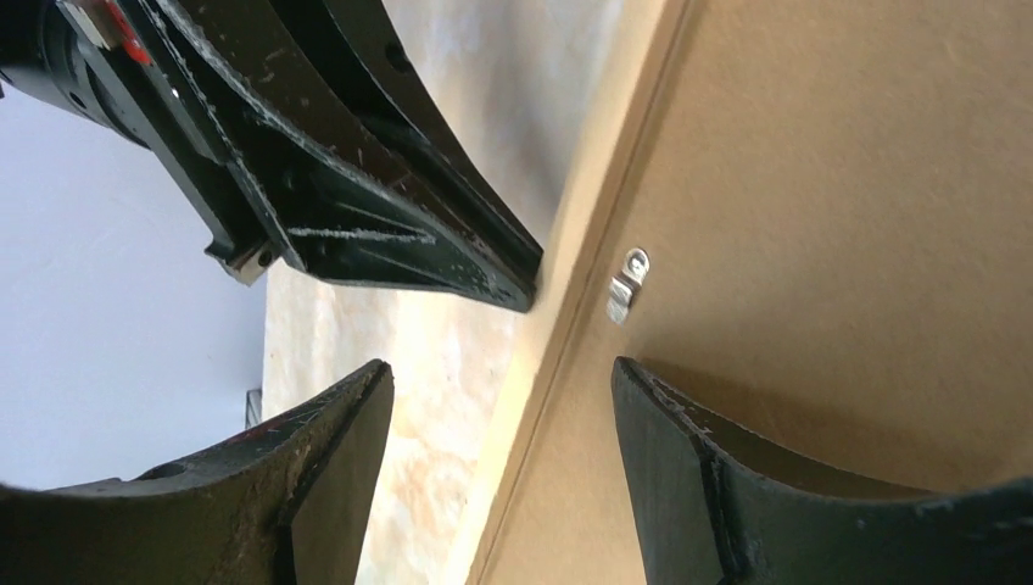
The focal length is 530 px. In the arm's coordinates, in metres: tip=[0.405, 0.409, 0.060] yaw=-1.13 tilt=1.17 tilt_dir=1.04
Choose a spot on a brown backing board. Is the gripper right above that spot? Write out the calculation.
Brown backing board: at (826, 201)
Spot straight below the gripper: (579, 361)
Error right in the picture ~ 0.073 m
Error up in the picture ~ 0.041 m
Picture right, in the arm's axes = (cos(yaw), sin(yaw)) = (cos(-1.13), sin(-1.13)) = (0.427, -0.904)
Picture up, in the arm's axes = (-sin(yaw), cos(yaw)) = (0.904, 0.427)
Move = error right * picture right + error up * picture up = 0.073 * (0.427, -0.904) + 0.041 * (0.904, 0.427) = (0.068, -0.048) m
New position = tip + move = (0.405, 0.409) + (0.068, -0.048) = (0.473, 0.361) m
Length of the move = sqrt(0.068**2 + (-0.048)**2) = 0.083 m
Lined up (within 0.02 m)? 0.083 >= 0.02, so no
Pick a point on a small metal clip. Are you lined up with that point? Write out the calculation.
Small metal clip: at (625, 283)
Spot straight below the gripper: (579, 361)
Error right in the picture ~ 0.020 m
Error up in the picture ~ 0.024 m
Picture right, in the arm's axes = (cos(yaw), sin(yaw)) = (cos(-1.13), sin(-1.13)) = (0.427, -0.904)
Picture up, in the arm's axes = (-sin(yaw), cos(yaw)) = (0.904, 0.427)
Move = error right * picture right + error up * picture up = 0.020 * (0.427, -0.904) + 0.024 * (0.904, 0.427) = (0.030, -0.008) m
New position = tip + move = (0.405, 0.409) + (0.030, -0.008) = (0.435, 0.401) m
Length of the move = sqrt(0.030**2 + (-0.008)**2) = 0.031 m
Lined up (within 0.02 m)? 0.031 >= 0.02, so no
